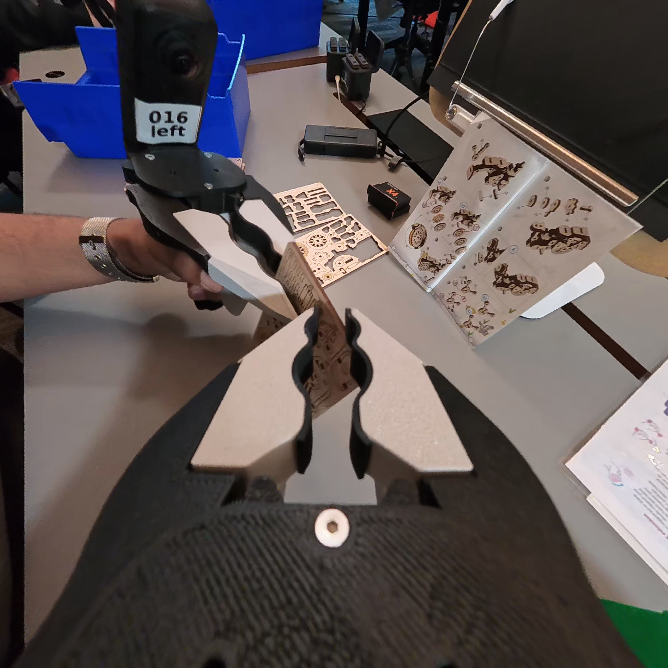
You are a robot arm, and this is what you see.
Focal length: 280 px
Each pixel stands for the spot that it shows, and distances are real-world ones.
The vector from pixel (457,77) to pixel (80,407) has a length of 20.1 inches.
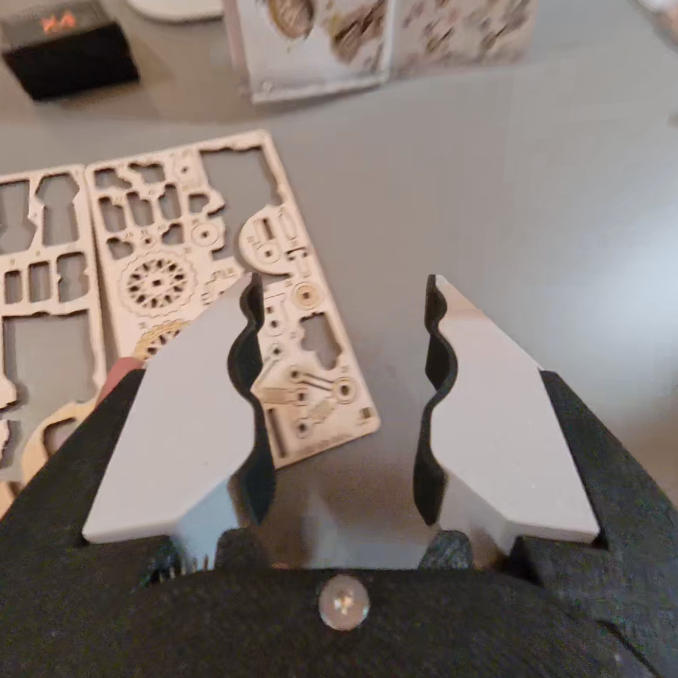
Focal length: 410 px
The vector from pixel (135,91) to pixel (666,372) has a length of 12.1 inches.
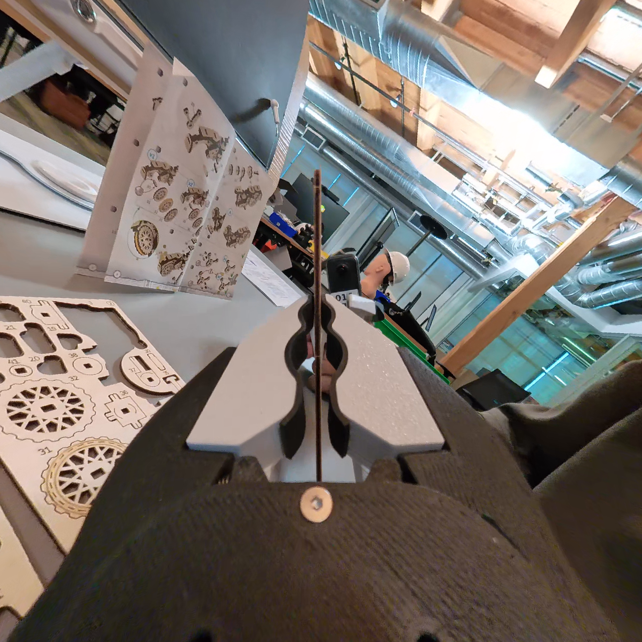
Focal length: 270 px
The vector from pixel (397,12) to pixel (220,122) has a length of 128.7 inches.
